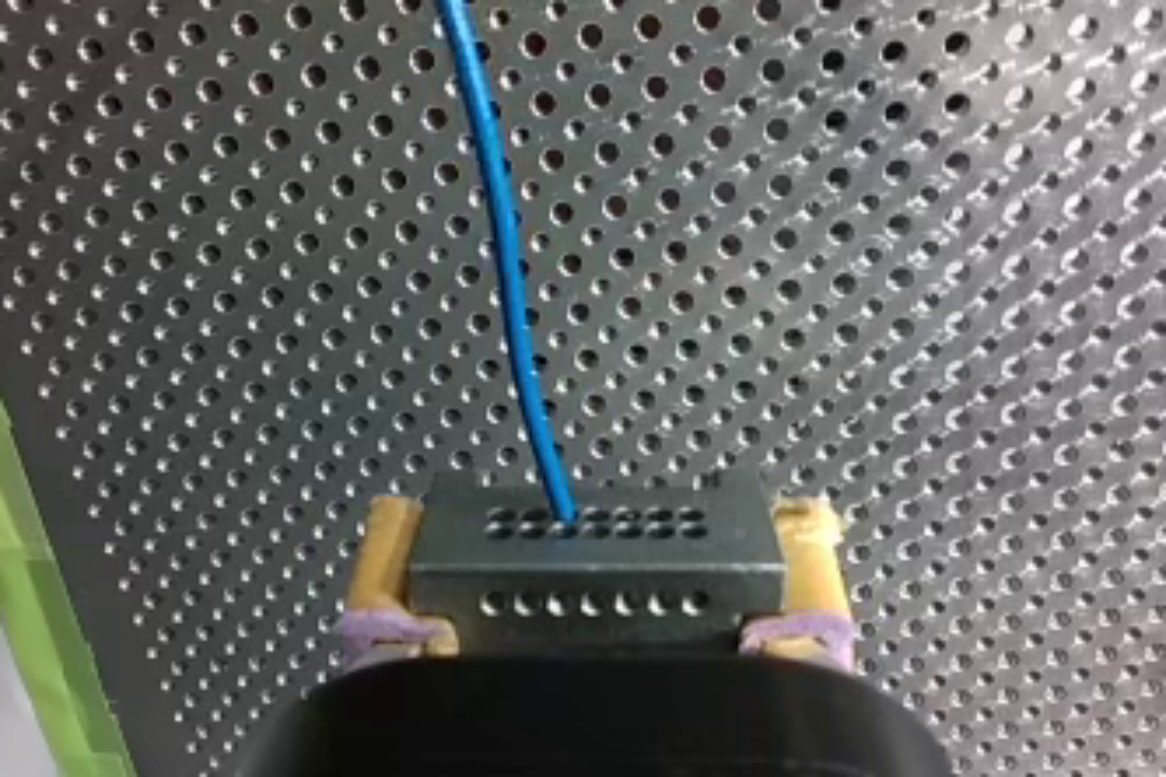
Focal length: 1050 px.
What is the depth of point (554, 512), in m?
0.117
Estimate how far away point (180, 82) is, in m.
0.382
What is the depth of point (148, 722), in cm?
52.5
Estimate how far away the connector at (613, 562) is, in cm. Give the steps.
Physical size ~ 3.9 cm
Edge pixels: (407, 565), (778, 561)
Size in the image = sqrt((778 - 407)**2 + (565 - 561)**2) = 371 px
Distance = focal length * physical size / size in the image = 1050 * 3.9 / 371 = 11.0 cm
